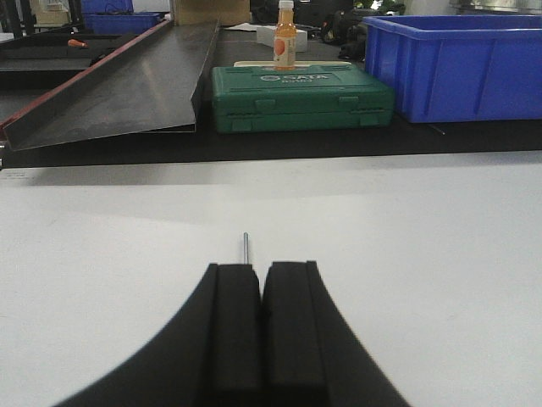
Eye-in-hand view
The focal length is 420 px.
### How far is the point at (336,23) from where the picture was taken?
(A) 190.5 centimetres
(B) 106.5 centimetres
(A) 190.5 centimetres

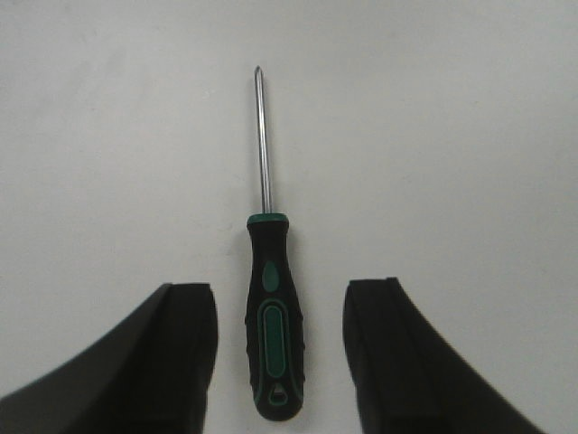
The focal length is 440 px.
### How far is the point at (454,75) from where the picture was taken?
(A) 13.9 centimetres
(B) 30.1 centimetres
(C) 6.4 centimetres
(B) 30.1 centimetres

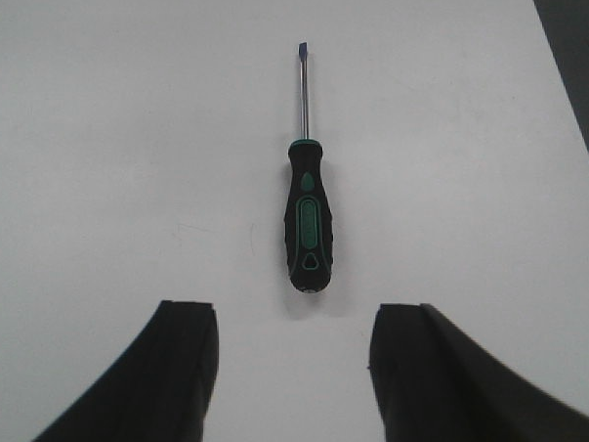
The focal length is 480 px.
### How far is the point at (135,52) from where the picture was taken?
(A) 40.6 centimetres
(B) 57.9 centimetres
(A) 40.6 centimetres

